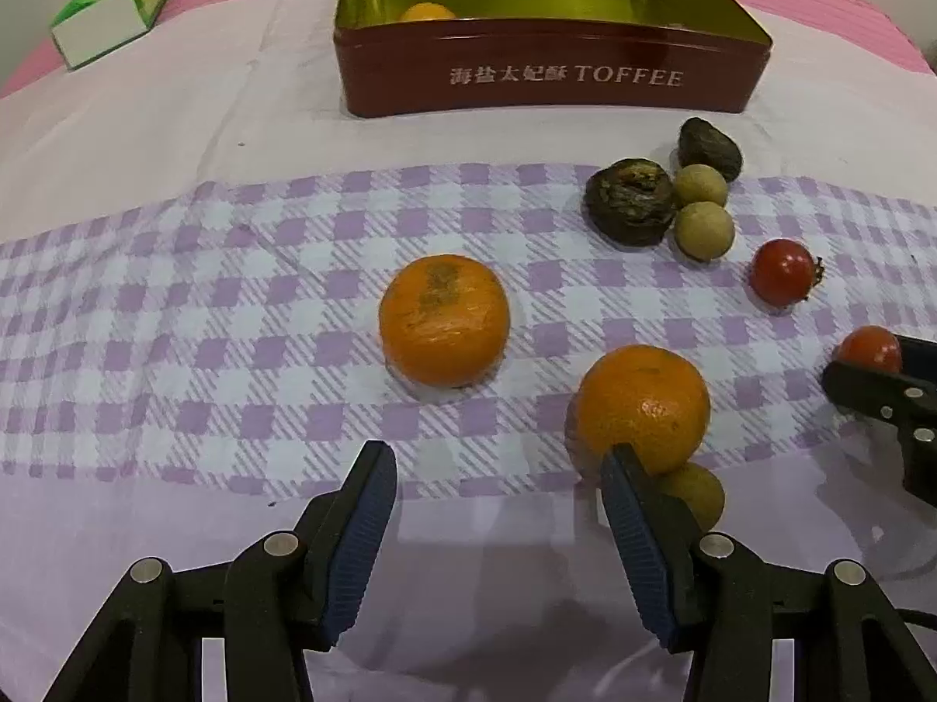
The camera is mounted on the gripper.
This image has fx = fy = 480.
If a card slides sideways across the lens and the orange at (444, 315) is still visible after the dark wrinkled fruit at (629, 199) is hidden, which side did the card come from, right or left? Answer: right
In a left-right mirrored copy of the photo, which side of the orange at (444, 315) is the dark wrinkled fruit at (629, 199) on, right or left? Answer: left
